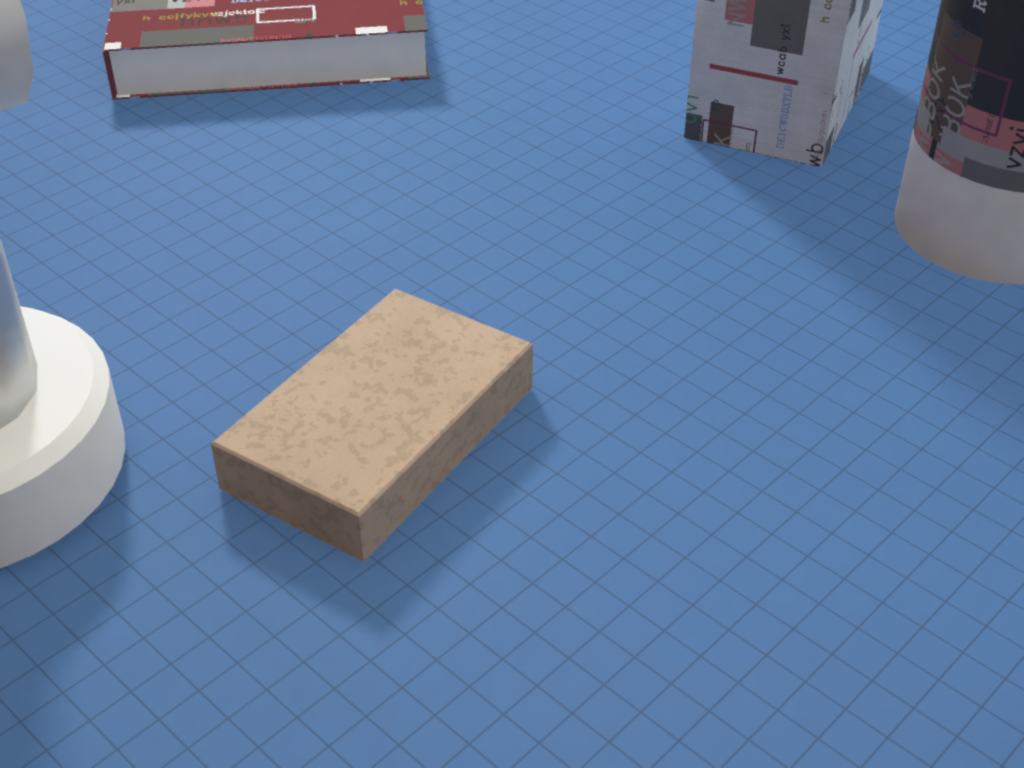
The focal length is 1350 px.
(1) The point at 688,222 and the box at pixel 374,422: which of them is farther from the lens?
Solution: the point at 688,222
(2) does the point at 545,321 exceed 100 cm in distance from the camera
Return a boolean.
Solution: false
(3) Check whether the point at 416,23 lies at a greater depth than the point at 314,517. Return a boolean.
Solution: true
(4) distance from camera to the point at 873,16 (cm)?
Solution: about 60 cm
(5) distance camera the point at 585,368
[cm]
Solution: about 47 cm
(6) Tell me how far into the scene the point at 395,446 sits, measured from the camera. [cm]
Solution: about 41 cm
(7) Measure the straight-line distance from the box at pixel 374,422 to the point at 585,368. [cm]
Solution: about 9 cm
